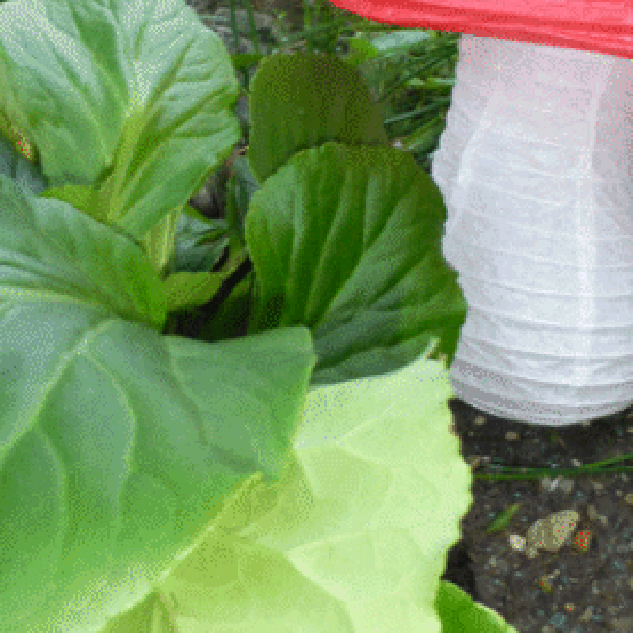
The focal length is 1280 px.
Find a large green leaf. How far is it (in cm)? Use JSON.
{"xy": [122, 92], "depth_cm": 60.7}
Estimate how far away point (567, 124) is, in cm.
83.1
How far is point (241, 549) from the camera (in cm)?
47.3
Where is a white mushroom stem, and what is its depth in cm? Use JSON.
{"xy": [556, 231], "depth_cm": 84.5}
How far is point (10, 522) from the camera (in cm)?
41.3
